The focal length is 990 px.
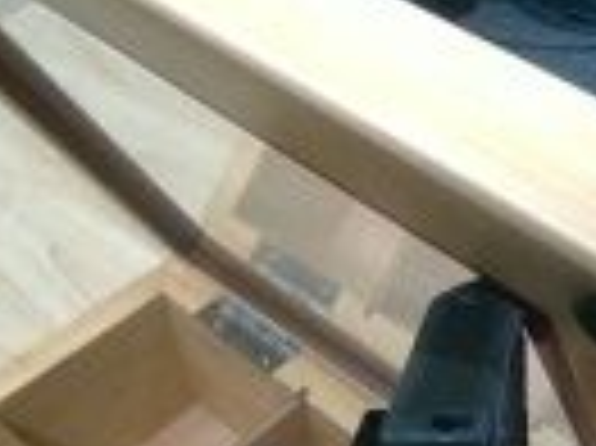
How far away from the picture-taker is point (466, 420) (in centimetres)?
7.2

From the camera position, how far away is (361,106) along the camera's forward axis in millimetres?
89

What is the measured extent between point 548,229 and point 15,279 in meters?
0.427

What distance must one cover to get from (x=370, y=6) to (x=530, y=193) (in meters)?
0.027

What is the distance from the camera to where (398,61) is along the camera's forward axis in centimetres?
9.1

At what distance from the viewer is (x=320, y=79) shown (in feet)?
0.300

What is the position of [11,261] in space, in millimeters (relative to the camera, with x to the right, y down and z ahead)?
(-123, 19, 488)

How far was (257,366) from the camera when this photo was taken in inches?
13.23

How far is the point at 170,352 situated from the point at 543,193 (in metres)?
0.310

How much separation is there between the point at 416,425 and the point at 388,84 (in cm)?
3.2

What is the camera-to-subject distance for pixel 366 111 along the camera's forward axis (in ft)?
0.289

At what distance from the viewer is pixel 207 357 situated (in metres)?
0.365

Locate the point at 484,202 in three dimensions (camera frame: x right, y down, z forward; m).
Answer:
(0.015, -0.002, 0.081)

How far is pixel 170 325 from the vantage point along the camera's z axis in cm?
37.1

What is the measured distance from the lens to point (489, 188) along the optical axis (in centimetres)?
8.1

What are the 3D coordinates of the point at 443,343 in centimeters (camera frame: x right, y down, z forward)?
(1.3, 1.0, 8.5)
